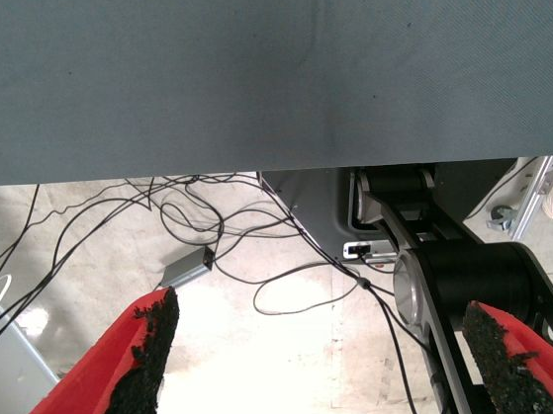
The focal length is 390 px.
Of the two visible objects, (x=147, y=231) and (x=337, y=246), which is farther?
(x=147, y=231)

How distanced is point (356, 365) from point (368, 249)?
3.732 ft

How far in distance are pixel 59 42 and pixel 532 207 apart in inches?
56.37

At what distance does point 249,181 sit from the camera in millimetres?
1264

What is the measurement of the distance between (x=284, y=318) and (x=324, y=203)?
896mm

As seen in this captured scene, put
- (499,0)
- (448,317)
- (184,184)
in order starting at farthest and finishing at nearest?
(184,184), (448,317), (499,0)

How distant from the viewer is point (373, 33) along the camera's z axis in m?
0.19

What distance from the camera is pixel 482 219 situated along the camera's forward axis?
134.8 cm

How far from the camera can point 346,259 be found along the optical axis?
1043 millimetres

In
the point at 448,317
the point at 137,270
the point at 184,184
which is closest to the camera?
the point at 448,317

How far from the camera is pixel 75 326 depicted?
1708 millimetres

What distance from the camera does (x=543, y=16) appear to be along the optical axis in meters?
0.18

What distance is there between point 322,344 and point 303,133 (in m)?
1.73

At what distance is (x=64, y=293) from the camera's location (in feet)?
5.20

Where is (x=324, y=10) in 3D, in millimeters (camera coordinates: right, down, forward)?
(23, -93, 182)

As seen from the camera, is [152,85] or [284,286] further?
[284,286]

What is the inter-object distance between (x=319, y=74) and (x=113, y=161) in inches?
5.04

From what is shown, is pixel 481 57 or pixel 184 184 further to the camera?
pixel 184 184

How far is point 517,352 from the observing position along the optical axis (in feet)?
0.24

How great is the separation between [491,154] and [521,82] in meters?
0.04

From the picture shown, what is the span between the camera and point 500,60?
7.75 inches

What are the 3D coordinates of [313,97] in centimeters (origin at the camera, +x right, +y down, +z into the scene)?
(2.0, -5.9, 20.7)

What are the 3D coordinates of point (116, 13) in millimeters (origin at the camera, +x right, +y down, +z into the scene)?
(-75, -90, 182)
